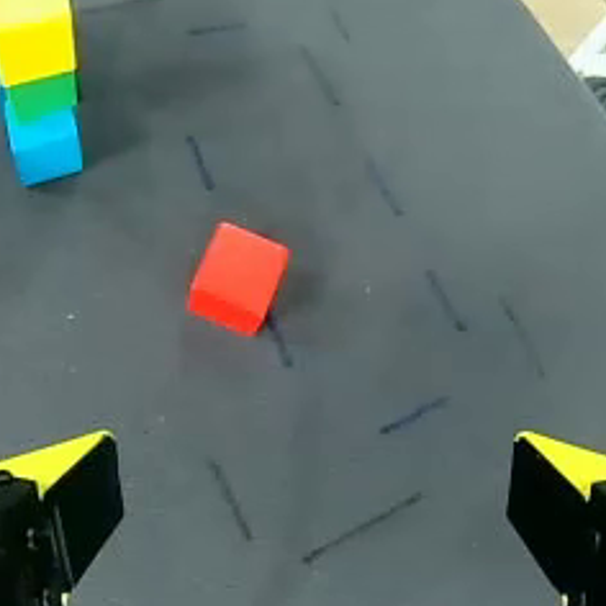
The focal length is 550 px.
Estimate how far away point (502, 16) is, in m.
0.375
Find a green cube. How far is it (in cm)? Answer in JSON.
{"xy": [37, 101], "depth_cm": 18.6}
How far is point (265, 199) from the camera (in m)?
0.254
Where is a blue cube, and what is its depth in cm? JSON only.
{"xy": [47, 152], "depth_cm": 20.8}
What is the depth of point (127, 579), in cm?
16.9
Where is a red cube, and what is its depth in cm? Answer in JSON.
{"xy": [234, 283], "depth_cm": 20.2}
